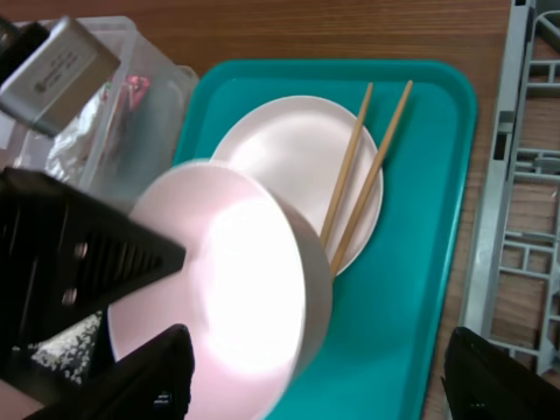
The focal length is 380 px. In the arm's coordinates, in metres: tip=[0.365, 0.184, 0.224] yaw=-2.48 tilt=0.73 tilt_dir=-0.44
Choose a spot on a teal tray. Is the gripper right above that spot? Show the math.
Teal tray: at (363, 380)
Spot straight below the gripper: (424, 307)
Error right in the picture ~ -0.052 m
Error up in the picture ~ -0.060 m
Picture right, in the arm's axes = (cos(yaw), sin(yaw)) = (cos(-2.48), sin(-2.48)) = (-0.789, -0.614)
Picture up, in the arm's axes = (-sin(yaw), cos(yaw)) = (0.614, -0.789)
Move = error right * picture right + error up * picture up = -0.052 * (-0.789, -0.614) + (-0.060) * (0.614, -0.789) = (0.004, 0.079) m
Target = tip + move = (0.365, 0.184) + (0.004, 0.079) = (0.369, 0.263) m
Distance to move = sqrt(0.004**2 + 0.079**2) = 0.079 m
Lined up (within 0.02 m)? 0.079 >= 0.02, so no
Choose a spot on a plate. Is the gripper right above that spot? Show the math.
Plate: at (286, 144)
Spot straight below the gripper: (424, 307)
Error right in the picture ~ -0.124 m
Error up in the picture ~ 0.153 m
Picture right, in the arm's axes = (cos(yaw), sin(yaw)) = (cos(-2.48), sin(-2.48)) = (-0.789, -0.614)
Picture up, in the arm's axes = (-sin(yaw), cos(yaw)) = (0.614, -0.789)
Move = error right * picture right + error up * picture up = -0.124 * (-0.789, -0.614) + 0.153 * (0.614, -0.789) = (0.192, -0.045) m
Target = tip + move = (0.365, 0.184) + (0.192, -0.045) = (0.557, 0.139) m
Distance to move = sqrt(0.192**2 + (-0.045)**2) = 0.197 m
Lined up (within 0.02 m)? 0.197 >= 0.02, so no
